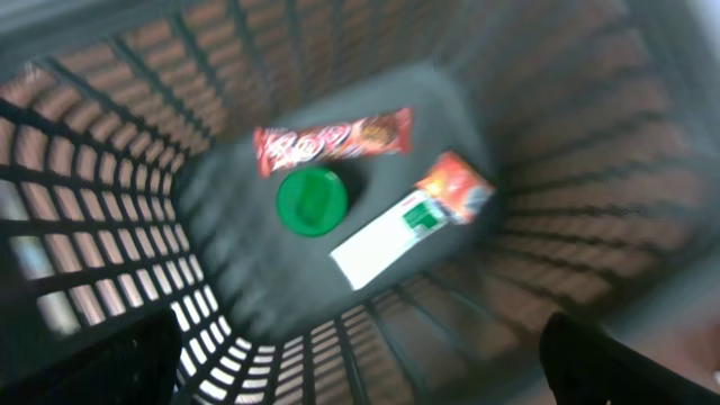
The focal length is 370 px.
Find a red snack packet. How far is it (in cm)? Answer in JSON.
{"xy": [374, 135], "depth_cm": 43.3}
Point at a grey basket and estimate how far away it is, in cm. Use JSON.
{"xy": [146, 80], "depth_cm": 25.4}
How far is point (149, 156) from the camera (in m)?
0.336
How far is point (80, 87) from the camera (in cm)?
22.7
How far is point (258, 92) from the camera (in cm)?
33.9
